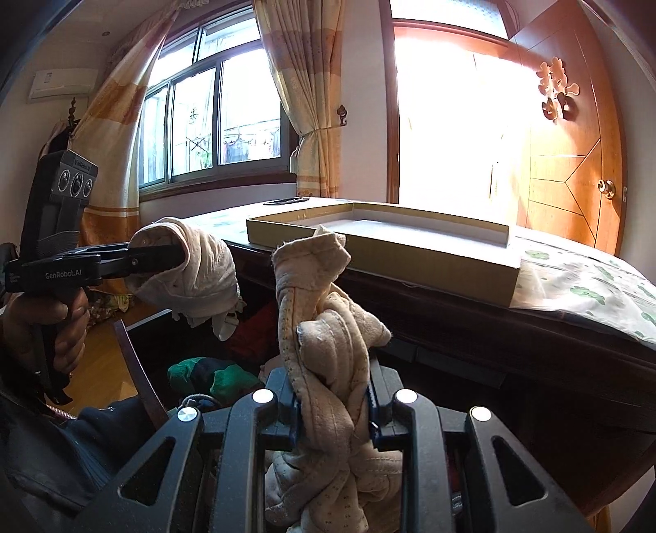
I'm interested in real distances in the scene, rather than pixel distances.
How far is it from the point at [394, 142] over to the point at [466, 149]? 0.474 meters.
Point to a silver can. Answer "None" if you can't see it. None
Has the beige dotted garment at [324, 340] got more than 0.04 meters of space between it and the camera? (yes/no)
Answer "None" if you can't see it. Yes.
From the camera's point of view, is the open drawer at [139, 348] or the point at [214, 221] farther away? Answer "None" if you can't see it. The point at [214, 221].
